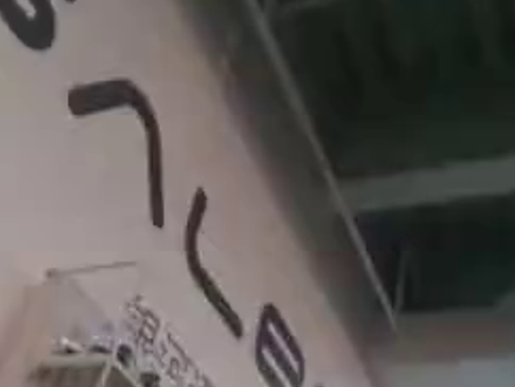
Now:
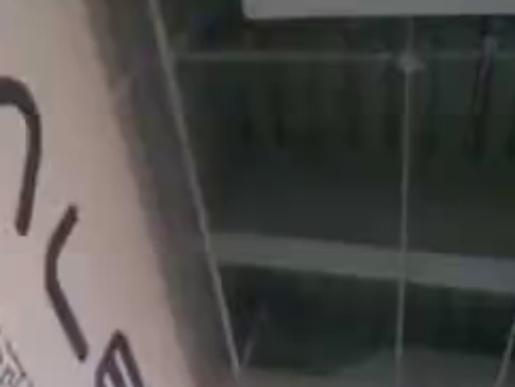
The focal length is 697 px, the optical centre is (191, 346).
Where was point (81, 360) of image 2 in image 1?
[239, 337]
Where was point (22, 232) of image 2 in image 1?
[158, 225]
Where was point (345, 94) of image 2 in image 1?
[452, 4]
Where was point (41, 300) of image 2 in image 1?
[190, 287]
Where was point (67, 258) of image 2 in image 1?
[204, 241]
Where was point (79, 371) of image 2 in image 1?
[239, 348]
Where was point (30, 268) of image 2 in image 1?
[174, 258]
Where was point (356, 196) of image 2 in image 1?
[486, 108]
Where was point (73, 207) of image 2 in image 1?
[200, 190]
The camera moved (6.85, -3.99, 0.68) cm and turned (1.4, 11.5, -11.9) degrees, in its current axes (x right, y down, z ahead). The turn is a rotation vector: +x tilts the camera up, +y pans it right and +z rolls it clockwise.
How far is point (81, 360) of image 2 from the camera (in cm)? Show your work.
In image 1: (239, 337)
Lens distortion: small
With the camera's turn undone = (239, 337) rotated by (-1.4, -11.5, 11.9) degrees = (99, 350)
Parallax in x = 99 - 81 = 18 px
Pixels from centre = 99 - 191 = -92 px
Depth = (focal length × move right - pixels from centre × move ahead) / parallax = (697 × 6.85 - (-92) × 0.68) / 18 = (4774.45 - (-62.56)) / 18 = 4837.01 / 18 = 268.7 cm
